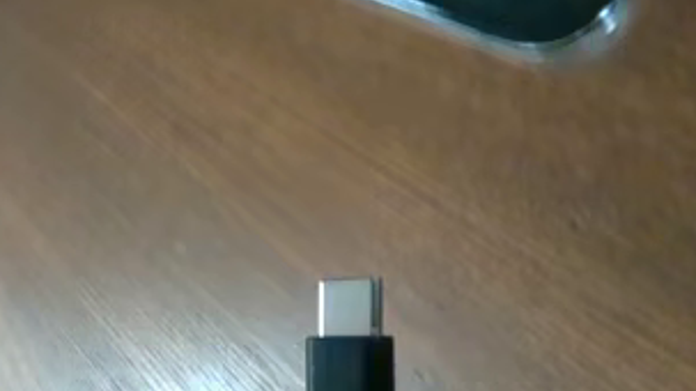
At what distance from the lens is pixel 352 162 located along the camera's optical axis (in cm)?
25.2

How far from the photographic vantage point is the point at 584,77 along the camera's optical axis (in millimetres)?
207

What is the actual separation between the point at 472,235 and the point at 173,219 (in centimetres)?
14.2

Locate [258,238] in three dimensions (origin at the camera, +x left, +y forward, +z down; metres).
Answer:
(0.032, 0.269, 0.016)

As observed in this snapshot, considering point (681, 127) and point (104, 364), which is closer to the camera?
point (681, 127)

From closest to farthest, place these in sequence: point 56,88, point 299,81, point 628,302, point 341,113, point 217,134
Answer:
point 628,302 < point 341,113 < point 299,81 < point 217,134 < point 56,88

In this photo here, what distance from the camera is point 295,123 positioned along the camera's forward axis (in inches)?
10.94

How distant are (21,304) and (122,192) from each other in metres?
0.083

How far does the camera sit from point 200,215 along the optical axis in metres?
0.295

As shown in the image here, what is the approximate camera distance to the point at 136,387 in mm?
283

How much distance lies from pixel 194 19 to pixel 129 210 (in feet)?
0.299

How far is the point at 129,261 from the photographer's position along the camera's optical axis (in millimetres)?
315

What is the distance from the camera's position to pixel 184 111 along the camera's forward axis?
32.7 centimetres

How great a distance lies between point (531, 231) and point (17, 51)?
37.8 cm

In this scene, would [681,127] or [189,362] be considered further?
[189,362]

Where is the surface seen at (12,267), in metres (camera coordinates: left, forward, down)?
(0.170, 0.379, 0.037)

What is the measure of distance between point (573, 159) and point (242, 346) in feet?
0.417

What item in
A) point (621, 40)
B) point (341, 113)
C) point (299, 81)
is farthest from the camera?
point (299, 81)

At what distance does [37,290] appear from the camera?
35.6cm

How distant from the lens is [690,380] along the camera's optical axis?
161mm

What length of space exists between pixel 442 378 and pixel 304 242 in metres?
0.074

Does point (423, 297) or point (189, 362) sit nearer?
point (423, 297)

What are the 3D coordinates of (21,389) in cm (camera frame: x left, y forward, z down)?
(14.9, 33.5, 8.9)
